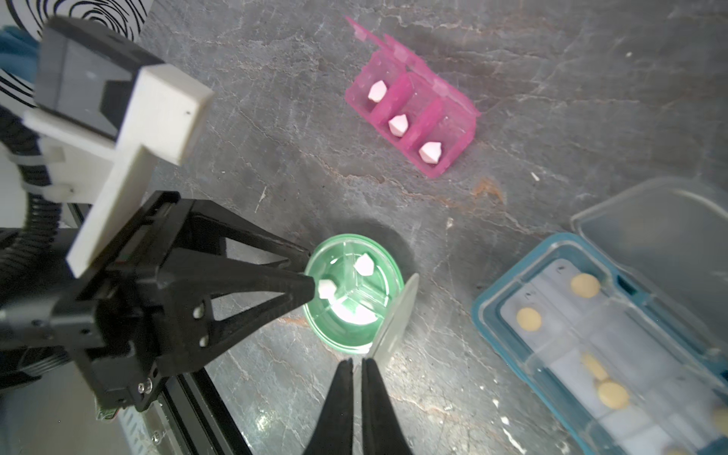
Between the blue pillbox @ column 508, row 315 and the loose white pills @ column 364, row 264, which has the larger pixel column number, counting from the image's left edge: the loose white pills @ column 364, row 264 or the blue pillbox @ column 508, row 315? The blue pillbox.
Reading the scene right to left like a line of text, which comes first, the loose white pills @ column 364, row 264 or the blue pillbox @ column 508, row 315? The blue pillbox.
